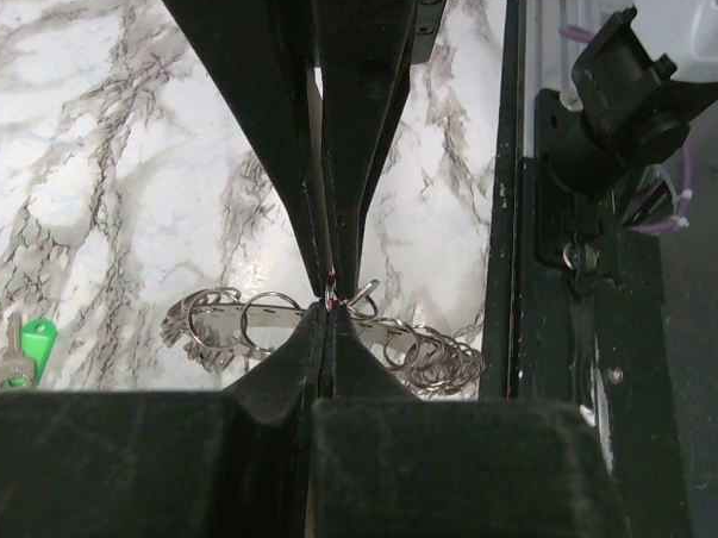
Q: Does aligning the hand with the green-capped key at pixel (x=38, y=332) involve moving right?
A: no
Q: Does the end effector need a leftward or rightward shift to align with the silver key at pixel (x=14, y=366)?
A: My answer: left.
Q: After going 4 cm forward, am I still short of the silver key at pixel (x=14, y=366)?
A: yes
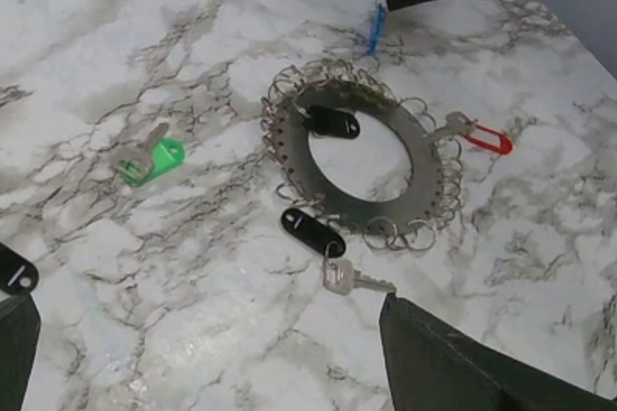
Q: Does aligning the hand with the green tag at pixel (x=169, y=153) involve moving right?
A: no
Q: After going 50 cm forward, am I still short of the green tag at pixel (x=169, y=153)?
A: no
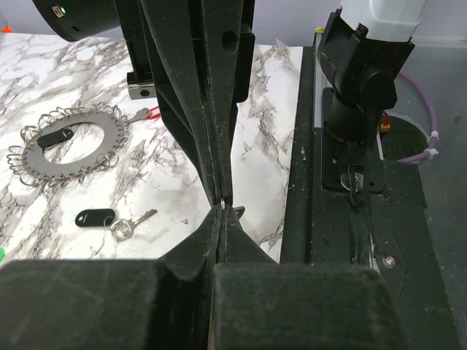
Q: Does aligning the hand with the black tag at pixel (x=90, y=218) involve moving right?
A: no
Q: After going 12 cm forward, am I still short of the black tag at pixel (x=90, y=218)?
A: no
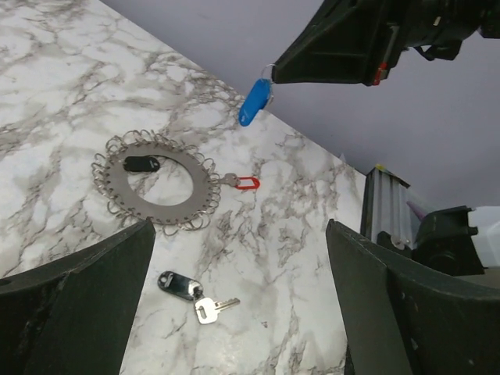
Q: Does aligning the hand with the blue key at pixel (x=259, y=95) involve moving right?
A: yes
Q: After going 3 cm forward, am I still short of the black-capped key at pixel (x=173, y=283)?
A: yes
